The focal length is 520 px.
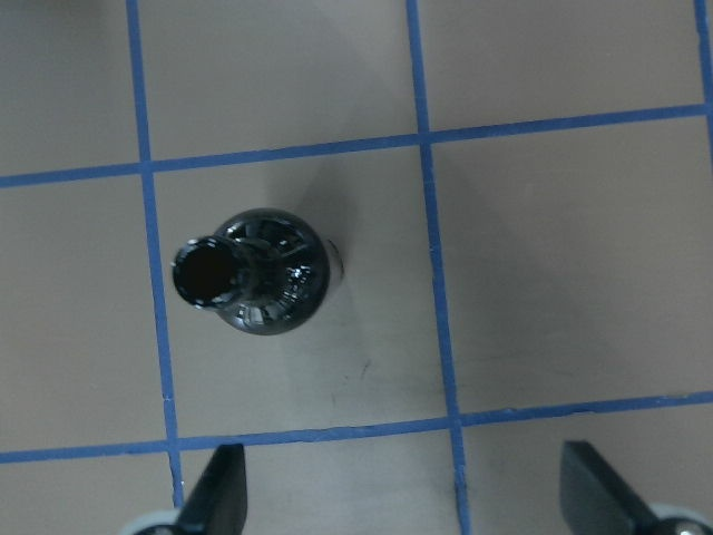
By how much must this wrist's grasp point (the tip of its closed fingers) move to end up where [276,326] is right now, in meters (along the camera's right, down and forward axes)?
(-0.058, -0.026, 0.122)

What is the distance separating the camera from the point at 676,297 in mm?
433

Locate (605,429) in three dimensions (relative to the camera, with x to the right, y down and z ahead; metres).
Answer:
(0.206, 0.138, 0.435)

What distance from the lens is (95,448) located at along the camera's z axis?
447mm

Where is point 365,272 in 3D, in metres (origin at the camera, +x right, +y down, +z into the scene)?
(0.004, 0.005, 0.440)

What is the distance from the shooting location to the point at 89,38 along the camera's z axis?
447 mm

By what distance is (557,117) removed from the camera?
0.435 meters

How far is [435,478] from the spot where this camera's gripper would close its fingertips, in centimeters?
30.8

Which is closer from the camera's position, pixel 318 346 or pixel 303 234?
pixel 303 234

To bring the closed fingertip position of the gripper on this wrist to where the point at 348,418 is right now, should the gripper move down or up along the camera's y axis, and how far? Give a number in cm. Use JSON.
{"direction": "down", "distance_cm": 7.2}

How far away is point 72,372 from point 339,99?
0.331 metres

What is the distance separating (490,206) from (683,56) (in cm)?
20.6

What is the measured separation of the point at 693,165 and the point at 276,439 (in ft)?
1.388

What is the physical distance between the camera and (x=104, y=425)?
0.447m

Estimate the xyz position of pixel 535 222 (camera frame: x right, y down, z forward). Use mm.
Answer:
(147, -37, 436)

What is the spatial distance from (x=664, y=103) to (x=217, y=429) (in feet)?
1.544

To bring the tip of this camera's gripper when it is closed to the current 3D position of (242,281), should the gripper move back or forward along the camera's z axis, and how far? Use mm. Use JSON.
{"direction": "forward", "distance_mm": 37}

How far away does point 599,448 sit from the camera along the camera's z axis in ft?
1.427

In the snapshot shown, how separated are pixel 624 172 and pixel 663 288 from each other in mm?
103

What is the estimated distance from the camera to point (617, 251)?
0.435 m

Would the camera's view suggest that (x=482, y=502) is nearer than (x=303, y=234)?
No

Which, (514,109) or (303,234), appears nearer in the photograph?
(303,234)

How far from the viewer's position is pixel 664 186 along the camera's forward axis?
433 mm

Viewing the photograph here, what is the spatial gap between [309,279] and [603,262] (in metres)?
0.281

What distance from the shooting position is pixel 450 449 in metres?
0.438
